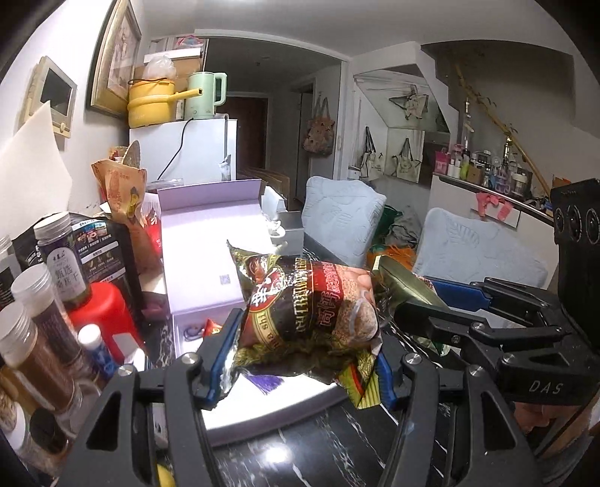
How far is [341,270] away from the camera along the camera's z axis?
101mm

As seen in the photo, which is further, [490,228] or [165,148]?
[165,148]

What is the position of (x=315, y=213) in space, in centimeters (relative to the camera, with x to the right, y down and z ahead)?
(7.5, -17.2, 98.9)

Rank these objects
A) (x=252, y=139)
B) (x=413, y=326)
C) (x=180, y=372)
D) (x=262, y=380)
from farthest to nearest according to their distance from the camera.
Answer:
(x=252, y=139) → (x=262, y=380) → (x=413, y=326) → (x=180, y=372)

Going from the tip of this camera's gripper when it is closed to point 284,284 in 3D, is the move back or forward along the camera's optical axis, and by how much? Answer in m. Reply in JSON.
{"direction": "back", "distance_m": 0.038}

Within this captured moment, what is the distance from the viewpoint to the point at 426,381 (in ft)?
0.199

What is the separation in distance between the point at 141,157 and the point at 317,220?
2.775 feet

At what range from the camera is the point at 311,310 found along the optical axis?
3.27 inches

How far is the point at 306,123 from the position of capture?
9.115 feet

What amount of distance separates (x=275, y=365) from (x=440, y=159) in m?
1.944

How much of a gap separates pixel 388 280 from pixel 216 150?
3.396 feet

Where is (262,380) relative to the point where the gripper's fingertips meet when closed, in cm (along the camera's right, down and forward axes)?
(-5.5, 15.9, 17.8)

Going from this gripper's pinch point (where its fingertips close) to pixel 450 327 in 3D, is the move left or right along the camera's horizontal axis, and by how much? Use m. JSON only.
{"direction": "right", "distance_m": 0.076}

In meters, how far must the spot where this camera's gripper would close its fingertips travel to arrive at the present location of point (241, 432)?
0.217

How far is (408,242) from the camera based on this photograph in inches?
76.90

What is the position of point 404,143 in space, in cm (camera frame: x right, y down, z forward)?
(119.9, -125.4, 221.0)

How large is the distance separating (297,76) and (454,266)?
2.894 m

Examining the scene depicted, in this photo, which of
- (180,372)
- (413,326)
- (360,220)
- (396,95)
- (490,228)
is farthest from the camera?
(396,95)

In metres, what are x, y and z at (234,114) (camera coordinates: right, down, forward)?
(-1.060, -2.304, 3.224)

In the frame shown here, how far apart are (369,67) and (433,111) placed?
3.518 feet

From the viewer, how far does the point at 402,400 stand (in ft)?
0.198

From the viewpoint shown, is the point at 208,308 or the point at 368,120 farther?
the point at 368,120

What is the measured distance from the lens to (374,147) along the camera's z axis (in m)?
2.072

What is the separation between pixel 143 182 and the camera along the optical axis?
0.288 metres

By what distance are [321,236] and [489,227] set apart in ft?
2.113

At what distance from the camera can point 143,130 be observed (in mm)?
725

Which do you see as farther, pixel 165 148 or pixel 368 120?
pixel 368 120
